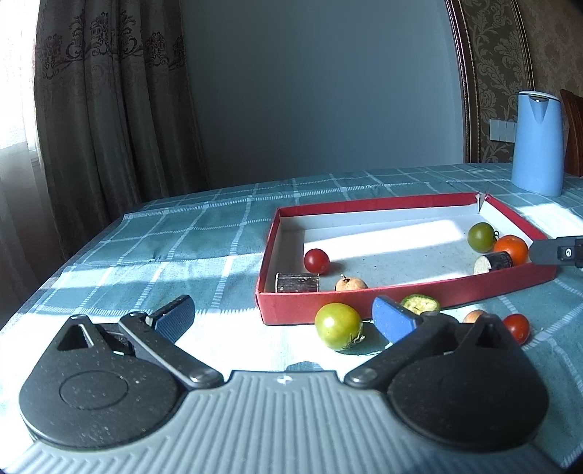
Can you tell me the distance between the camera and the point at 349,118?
1069 millimetres

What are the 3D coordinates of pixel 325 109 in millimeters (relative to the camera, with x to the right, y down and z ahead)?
(176, -520, 1078)

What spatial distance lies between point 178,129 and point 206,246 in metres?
0.98

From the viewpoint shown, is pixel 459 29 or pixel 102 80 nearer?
pixel 102 80

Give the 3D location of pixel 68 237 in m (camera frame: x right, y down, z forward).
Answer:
(-0.641, 0.020, 0.620)

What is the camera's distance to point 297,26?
941 mm

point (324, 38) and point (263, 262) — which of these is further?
point (324, 38)

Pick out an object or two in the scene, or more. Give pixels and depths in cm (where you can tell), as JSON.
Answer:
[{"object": "loose green tomato", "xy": [339, 326], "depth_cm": 16.7}, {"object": "cut green fruit", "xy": [419, 303], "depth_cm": 17.4}, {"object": "red cherry tomato", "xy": [516, 327]}, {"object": "small brown fruit", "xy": [350, 283], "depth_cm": 21.0}, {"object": "red-rimmed tray", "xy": [364, 205], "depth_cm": 35.5}, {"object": "tall blue kettle", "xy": [537, 142]}]

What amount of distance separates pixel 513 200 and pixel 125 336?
572mm

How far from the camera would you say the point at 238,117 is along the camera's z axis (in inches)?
46.28

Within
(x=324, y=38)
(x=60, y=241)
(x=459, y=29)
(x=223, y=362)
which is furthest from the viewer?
(x=324, y=38)

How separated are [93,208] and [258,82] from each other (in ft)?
2.83

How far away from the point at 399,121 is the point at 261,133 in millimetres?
618

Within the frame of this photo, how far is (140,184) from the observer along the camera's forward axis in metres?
0.91

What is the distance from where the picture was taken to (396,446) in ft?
0.12

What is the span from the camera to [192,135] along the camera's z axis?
121.9 cm

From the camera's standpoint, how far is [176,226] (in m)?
0.44

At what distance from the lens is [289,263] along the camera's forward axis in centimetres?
29.3
